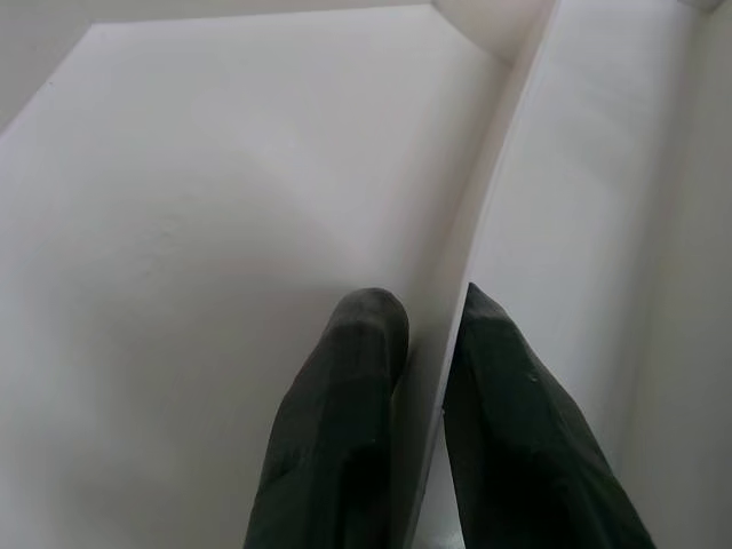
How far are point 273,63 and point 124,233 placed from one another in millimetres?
74

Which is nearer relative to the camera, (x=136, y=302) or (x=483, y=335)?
(x=483, y=335)

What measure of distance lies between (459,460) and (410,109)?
10.9cm

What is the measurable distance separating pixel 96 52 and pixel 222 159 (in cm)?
7.0

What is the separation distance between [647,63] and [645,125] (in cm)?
2.4

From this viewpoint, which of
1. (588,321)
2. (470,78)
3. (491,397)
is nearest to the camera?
(491,397)

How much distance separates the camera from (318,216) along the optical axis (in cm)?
12.7

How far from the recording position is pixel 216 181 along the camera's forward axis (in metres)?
0.133

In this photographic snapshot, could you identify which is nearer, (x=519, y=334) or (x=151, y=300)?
(x=519, y=334)

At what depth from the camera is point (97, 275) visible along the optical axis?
121 mm

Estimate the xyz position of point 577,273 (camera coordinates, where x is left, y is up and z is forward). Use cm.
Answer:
(-5.2, -0.1, 11.8)

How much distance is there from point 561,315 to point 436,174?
51 millimetres

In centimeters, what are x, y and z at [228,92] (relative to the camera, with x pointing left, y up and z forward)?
(4.6, 5.7, 14.9)

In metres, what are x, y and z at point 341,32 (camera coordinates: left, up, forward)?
(0.010, 0.080, 0.157)

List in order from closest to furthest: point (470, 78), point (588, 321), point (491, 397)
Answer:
point (491, 397) < point (588, 321) < point (470, 78)

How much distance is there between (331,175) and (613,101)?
9.0 centimetres

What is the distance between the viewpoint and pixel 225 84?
15.1 centimetres

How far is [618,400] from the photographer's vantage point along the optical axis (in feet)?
0.340

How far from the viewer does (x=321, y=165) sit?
0.443ft

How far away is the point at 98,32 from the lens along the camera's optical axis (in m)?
0.163

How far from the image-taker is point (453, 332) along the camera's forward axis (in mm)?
75

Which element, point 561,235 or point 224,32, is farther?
point 224,32

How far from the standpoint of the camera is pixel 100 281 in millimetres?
120
